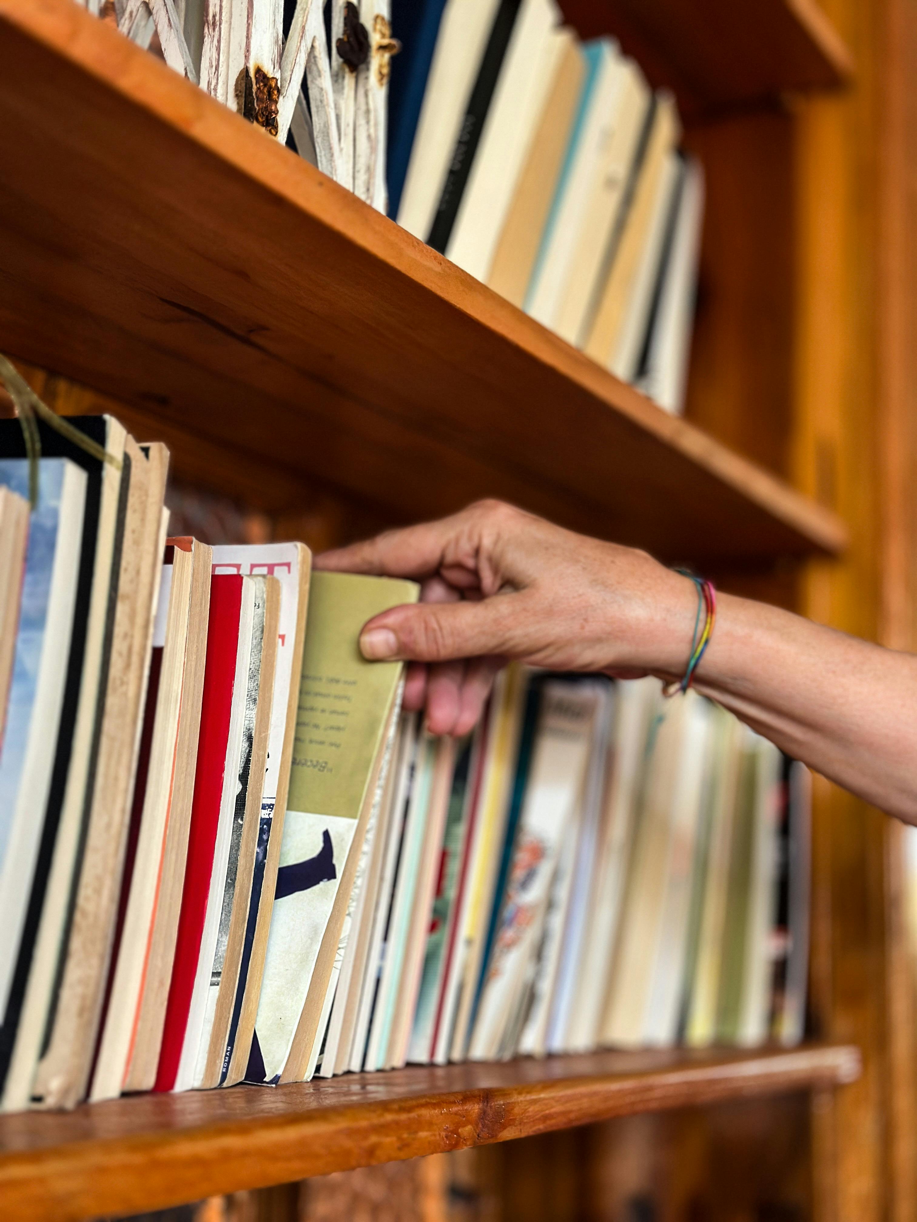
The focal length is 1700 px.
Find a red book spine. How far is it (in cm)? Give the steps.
Location: (204, 813)
Edges: (168, 1088), (230, 575)
Apparent span = √((230 − 168)² + (1088 − 575)²) = 517 px
True span ≈ 19.0 cm
Distance = focal length × true span / apparent span = 1700 × 19.0 / 517 = 62.5 cm
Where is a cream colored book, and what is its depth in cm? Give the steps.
Location: (106, 791)
Edges: (62, 1103), (156, 449)
Apparent span = √((156 − 62)² + (1103 − 449)²) = 661 px
True span ≈ 22.0 cm
Distance = focal length × true span / apparent span = 1700 × 22.0 / 661 = 56.6 cm
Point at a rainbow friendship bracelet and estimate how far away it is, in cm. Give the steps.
Location: (698, 631)
Edges: (683, 691), (706, 578)
Apparent span = √((706 − 683)² + (691 − 578)²) = 115 px
True span ≈ 5.0 cm
Distance = focal length × true span / apparent span = 1700 × 5.0 / 115 = 73.9 cm
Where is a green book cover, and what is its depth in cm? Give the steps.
Location: (323, 792)
Edges: (268, 1082), (363, 579)
Apparent span = √((363 − 268)² + (1082 − 579)²) = 512 px
True span ≈ 20.2 cm
Distance = focal length × true span / apparent span = 1700 × 20.2 / 512 = 67.1 cm
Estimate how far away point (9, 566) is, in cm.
55.1
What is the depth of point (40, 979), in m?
0.548
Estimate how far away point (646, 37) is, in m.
1.063
